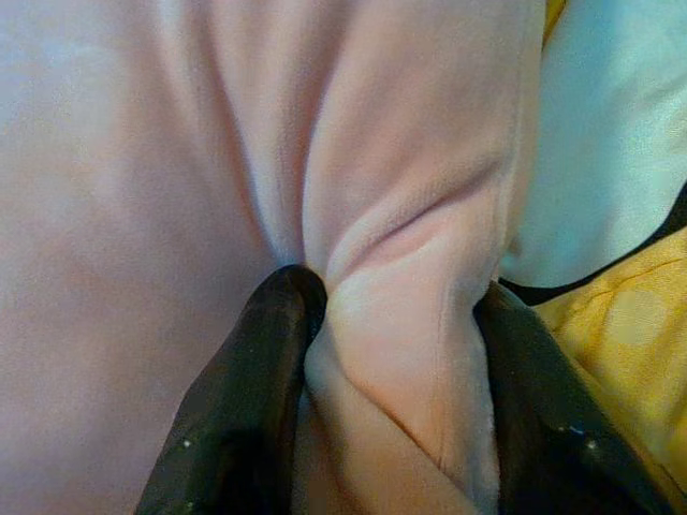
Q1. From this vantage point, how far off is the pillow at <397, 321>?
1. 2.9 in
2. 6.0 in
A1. 1

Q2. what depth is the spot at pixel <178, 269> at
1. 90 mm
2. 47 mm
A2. 1

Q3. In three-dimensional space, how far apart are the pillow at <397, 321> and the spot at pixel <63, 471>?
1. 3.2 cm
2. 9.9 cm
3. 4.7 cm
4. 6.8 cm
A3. 4

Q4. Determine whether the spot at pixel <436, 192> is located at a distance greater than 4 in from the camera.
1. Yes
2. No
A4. 2

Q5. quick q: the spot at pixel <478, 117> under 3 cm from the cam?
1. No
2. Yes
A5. 1

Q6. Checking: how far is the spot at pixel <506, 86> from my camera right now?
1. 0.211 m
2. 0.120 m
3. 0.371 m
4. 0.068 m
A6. 4

